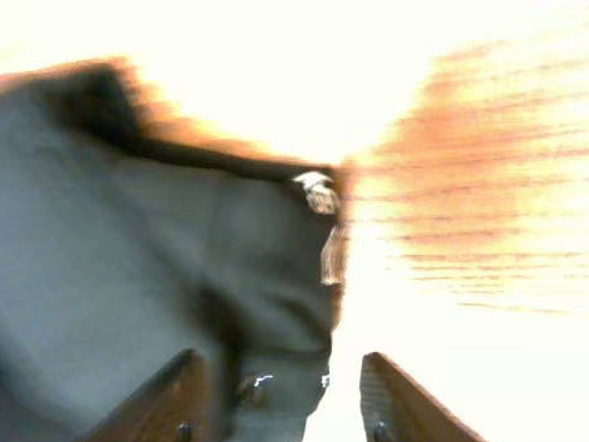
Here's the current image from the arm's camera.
The arm brings its fingertips to the logo @ [318, 191] by translating the gripper 15 mm to the right, 13 mm up and 88 mm forward.
Taken left-right from the claw, the garment @ [99, 251] is located 74 mm to the left.
The z-distance from the camera to the garment @ [99, 251] is 163 mm.
